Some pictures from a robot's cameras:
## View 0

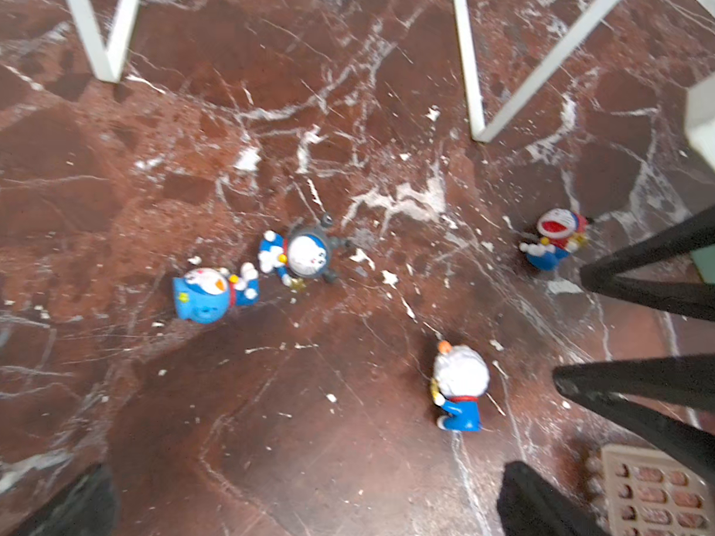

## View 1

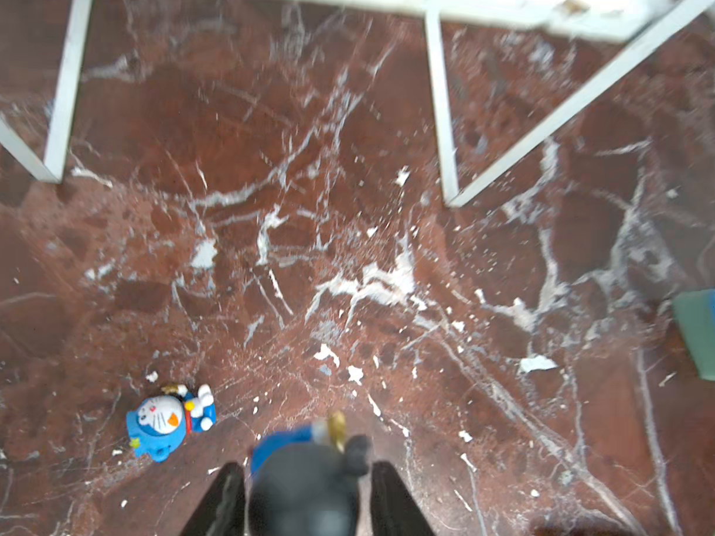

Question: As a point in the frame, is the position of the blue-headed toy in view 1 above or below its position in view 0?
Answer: Below

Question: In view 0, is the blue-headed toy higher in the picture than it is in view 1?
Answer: Yes

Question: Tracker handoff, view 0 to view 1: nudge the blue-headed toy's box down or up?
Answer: Down

